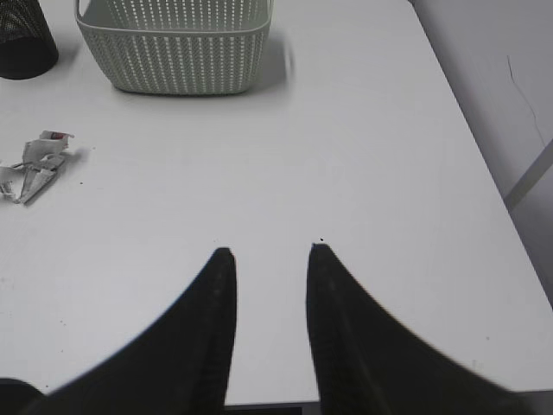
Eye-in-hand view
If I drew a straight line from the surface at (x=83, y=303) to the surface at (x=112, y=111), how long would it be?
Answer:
around 22.8 cm
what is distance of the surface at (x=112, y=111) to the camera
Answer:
around 47.9 cm
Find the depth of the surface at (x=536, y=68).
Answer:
around 45.7 cm
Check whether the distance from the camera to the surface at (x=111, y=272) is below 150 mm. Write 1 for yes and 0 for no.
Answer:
0
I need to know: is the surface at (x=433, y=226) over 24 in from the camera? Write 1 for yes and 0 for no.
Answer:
0
